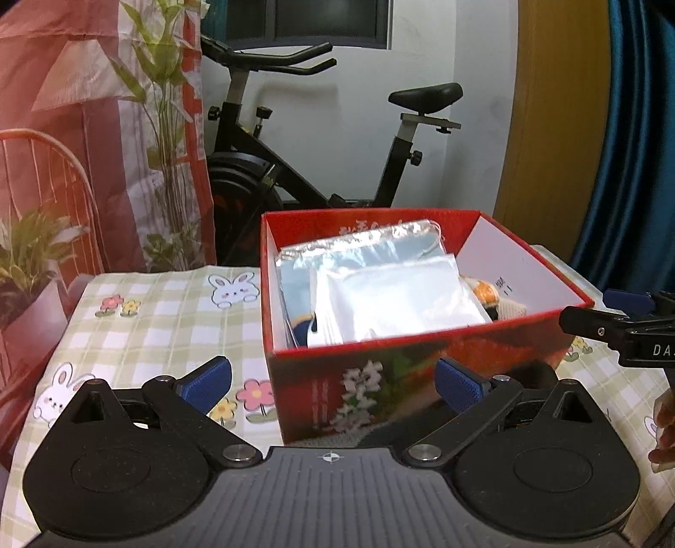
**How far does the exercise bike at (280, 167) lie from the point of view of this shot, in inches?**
39.7 inches

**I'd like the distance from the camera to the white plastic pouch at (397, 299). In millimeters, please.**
261 millimeters

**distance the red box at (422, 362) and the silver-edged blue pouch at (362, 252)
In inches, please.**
5.6 inches

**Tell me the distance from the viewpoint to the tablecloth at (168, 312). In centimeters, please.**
39.7 centimeters

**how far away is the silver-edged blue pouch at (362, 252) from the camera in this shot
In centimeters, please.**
31.7 centimeters

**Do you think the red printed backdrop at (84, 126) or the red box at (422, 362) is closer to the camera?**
the red box

